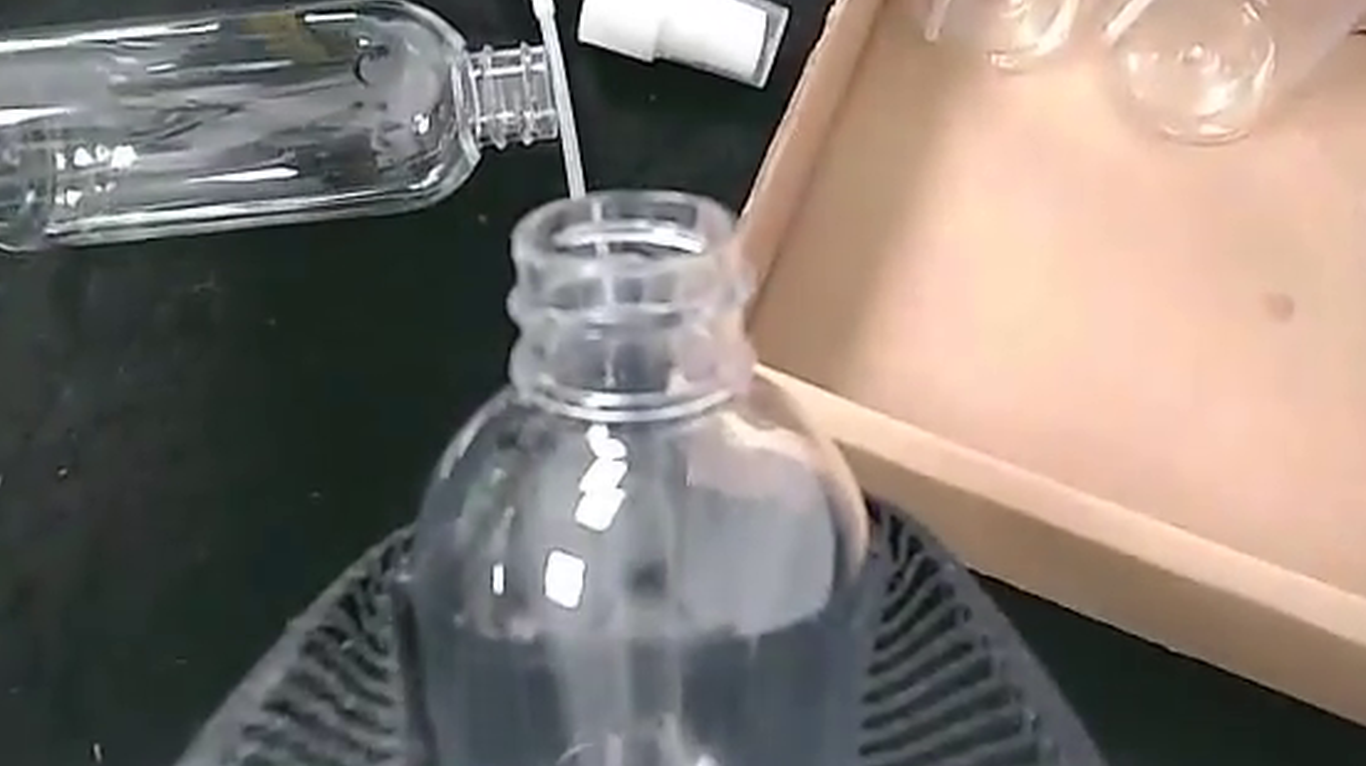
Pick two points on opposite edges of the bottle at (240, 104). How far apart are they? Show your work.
Physical size ~ 4.0 cm
Edges: (231, 14), (252, 223)
Size in the image = sqrt((252 - 231)**2 + (223 - 14)**2) = 210 px
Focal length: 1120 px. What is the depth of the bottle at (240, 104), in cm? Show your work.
Distance = focal length * physical size / size in the image = 1120 * 4.0 / 210 = 21.3 cm
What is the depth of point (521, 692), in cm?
10.3
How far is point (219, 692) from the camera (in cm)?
21.1
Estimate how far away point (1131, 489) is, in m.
0.218
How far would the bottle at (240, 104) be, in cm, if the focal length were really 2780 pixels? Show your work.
Distance = focal length * physical size / size in the image = 2780 * 4.0 / 210 = 53.0 cm
